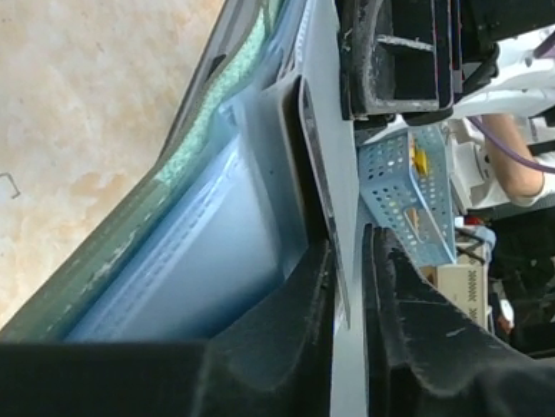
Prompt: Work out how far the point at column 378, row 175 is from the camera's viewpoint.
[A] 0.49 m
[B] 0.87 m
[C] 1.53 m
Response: B

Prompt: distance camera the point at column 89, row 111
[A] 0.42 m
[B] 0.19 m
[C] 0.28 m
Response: A

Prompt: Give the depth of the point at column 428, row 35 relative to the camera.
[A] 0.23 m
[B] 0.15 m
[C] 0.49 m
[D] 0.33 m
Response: A

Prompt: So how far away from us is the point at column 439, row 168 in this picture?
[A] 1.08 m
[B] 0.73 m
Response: A

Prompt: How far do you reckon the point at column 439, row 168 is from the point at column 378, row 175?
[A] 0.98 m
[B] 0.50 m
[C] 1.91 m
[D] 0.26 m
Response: D

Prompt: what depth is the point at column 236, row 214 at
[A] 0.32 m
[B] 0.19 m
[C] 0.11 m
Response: C

